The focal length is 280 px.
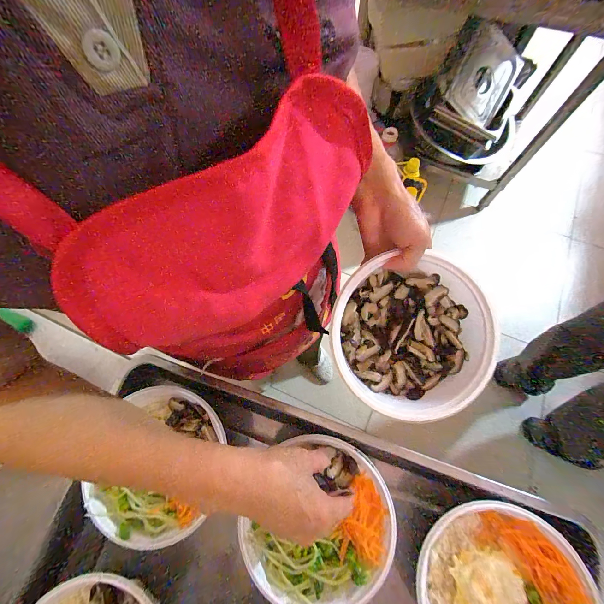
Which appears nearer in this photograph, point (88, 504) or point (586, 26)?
point (88, 504)

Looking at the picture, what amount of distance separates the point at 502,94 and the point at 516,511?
154.7 centimetres

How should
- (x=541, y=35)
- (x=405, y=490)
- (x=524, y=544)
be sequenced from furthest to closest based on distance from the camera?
1. (x=541, y=35)
2. (x=405, y=490)
3. (x=524, y=544)

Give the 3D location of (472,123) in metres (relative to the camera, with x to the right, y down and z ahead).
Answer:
(0.677, -0.708, 1.106)

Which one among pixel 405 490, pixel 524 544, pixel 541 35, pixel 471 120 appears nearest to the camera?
pixel 524 544

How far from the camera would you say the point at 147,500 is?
31.0cm

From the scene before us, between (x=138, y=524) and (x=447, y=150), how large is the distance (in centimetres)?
141.2

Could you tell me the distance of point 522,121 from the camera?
4.635 feet

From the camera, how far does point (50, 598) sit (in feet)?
0.96

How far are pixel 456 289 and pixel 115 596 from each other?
0.49 metres

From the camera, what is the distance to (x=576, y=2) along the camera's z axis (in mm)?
1173

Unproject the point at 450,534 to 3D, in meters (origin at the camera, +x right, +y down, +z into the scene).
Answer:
(0.163, 0.255, 0.306)

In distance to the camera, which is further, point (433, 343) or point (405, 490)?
point (405, 490)

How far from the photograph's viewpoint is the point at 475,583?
28.4 centimetres

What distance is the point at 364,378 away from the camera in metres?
0.32

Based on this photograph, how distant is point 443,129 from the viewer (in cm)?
112.5

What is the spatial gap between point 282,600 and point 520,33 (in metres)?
2.00

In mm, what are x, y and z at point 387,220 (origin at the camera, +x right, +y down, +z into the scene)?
(87, -83, 284)

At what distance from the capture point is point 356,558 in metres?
0.29

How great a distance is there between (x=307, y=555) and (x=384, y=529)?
0.280ft

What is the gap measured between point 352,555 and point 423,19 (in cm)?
123.7

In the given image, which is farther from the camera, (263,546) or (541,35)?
(541,35)

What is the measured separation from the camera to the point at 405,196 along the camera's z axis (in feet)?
0.89
